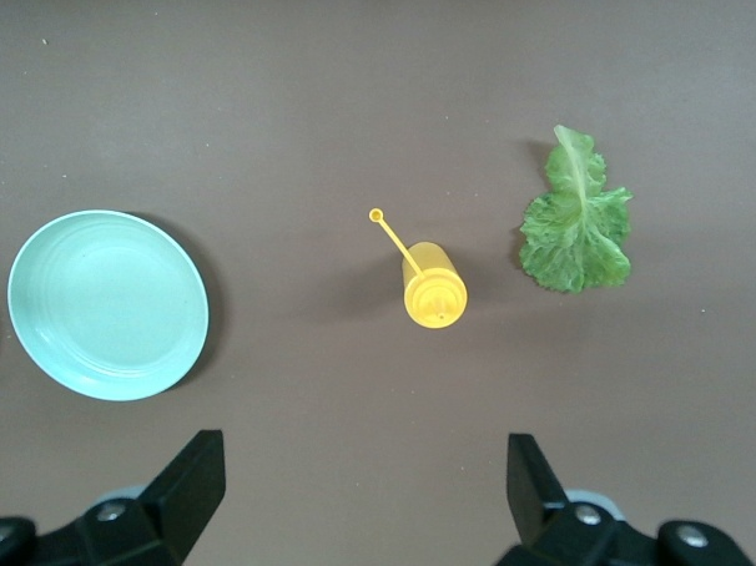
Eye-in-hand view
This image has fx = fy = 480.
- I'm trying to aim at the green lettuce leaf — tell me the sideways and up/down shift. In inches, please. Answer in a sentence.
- Pointing the fingers straight at the green lettuce leaf calls for a shift of 7.3 inches right and 2.5 inches up.
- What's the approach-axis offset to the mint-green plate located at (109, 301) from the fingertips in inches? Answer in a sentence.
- Only counting the approach direction, the mint-green plate is forward of the fingertip plane by 13.4 inches.
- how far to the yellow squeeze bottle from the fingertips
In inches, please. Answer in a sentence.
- Measured at the fingertips, my distance to the yellow squeeze bottle is 7.8 inches.
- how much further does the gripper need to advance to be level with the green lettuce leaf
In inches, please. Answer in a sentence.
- The along-axis distance from the fingertips to the green lettuce leaf works out to 12.7 inches.
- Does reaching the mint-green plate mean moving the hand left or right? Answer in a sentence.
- Compared with the jaws, the mint-green plate is off to the left.
